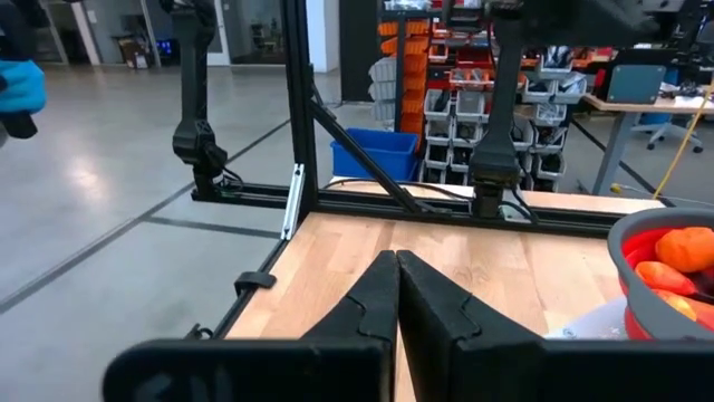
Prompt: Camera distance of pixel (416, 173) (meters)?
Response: Approximately 2.65 m.

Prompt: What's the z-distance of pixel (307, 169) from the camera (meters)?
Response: It's 0.74 m away.

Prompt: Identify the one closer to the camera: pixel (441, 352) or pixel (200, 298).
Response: That would be pixel (441, 352).

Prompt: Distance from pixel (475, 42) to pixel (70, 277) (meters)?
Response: Looks like 2.74 m.

